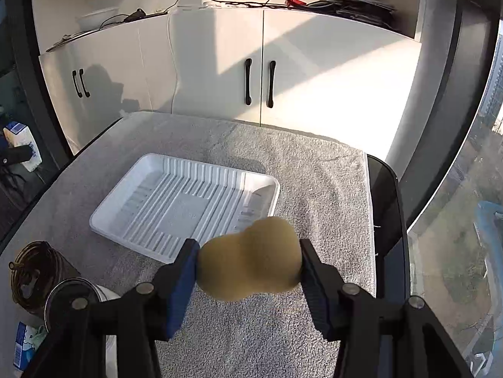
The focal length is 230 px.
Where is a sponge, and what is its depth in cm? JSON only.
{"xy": [261, 258], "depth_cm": 9.7}
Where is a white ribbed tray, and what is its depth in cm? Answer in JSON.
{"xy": [168, 199], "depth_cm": 39.2}
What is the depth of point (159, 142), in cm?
52.2
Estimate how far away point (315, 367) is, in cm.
20.3
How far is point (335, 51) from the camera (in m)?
0.451
